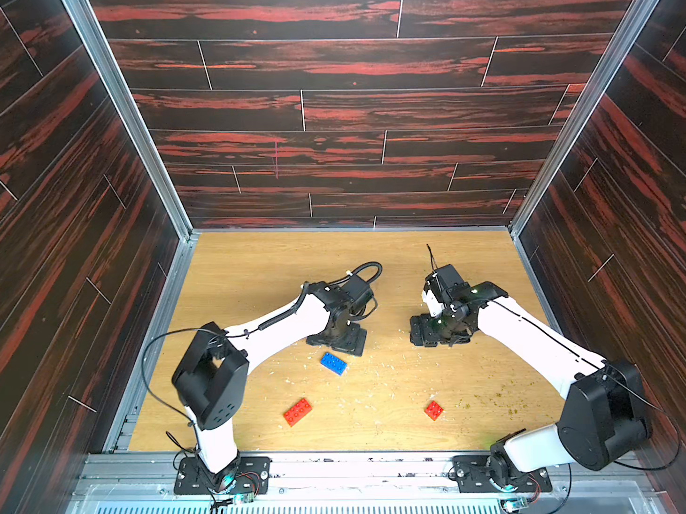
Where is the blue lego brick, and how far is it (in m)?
(329, 361), 0.903 m
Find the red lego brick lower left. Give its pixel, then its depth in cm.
(299, 410), 82.9 cm
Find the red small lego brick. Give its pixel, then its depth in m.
(434, 410), 0.825 m
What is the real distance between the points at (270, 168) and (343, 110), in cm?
28.5
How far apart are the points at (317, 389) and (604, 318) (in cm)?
73.5
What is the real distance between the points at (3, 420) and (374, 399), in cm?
72.4
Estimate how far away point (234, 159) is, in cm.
101.2
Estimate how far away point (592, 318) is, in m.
0.89
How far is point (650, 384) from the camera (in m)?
0.73
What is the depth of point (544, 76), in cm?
85.2
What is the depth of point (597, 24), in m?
0.77
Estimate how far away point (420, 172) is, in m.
1.06
